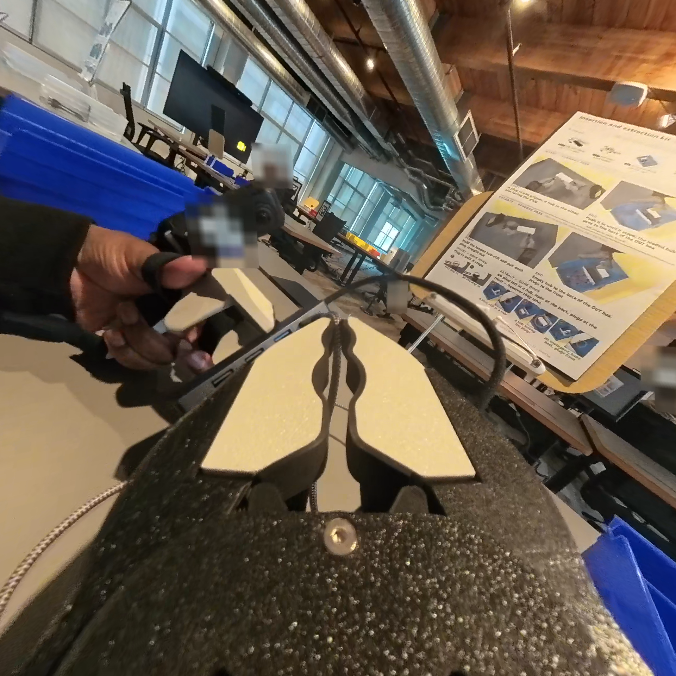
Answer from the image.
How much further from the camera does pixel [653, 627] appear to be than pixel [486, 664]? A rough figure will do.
11 centimetres
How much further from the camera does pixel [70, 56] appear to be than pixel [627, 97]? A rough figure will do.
216 centimetres
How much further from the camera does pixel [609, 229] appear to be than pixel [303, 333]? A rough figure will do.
32 centimetres
